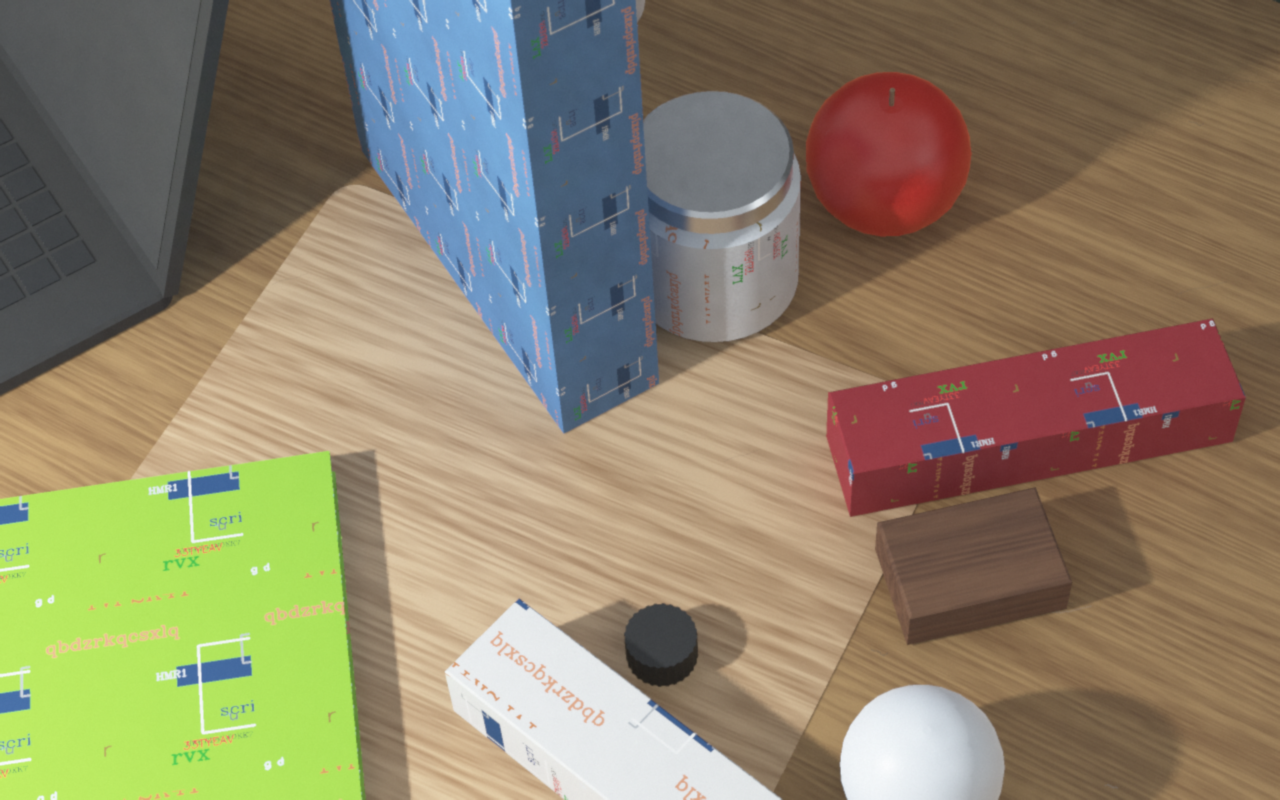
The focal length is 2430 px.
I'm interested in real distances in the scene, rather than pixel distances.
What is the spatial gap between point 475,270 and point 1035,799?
0.353 metres

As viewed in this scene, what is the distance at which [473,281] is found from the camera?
1.151 meters

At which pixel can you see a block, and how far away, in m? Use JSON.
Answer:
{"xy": [972, 565], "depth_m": 1.056}

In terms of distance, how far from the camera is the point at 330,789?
40.06 inches

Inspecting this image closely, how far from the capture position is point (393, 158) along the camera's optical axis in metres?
1.179

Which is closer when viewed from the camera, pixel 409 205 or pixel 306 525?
pixel 306 525

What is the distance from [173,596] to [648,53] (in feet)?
1.281

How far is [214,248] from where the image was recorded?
3.952 ft

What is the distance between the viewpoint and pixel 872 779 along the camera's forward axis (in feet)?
3.191

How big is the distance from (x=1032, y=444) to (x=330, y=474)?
31.7cm

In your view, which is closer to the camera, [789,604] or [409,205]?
[789,604]

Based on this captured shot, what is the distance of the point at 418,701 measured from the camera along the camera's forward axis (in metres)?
1.060

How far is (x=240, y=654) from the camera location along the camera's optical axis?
105.5cm

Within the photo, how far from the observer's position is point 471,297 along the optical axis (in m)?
1.170

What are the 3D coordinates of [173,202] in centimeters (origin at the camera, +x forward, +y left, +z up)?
(113.9, 21.9, 9.3)

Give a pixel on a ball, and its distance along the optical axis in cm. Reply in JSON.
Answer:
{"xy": [922, 749], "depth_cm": 96.6}

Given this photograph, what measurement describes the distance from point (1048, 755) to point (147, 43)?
516 millimetres

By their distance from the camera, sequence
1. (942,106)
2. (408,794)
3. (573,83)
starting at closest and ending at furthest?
(573,83), (408,794), (942,106)

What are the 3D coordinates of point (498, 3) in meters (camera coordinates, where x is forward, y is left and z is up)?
(0.906, 0.053, 0.148)
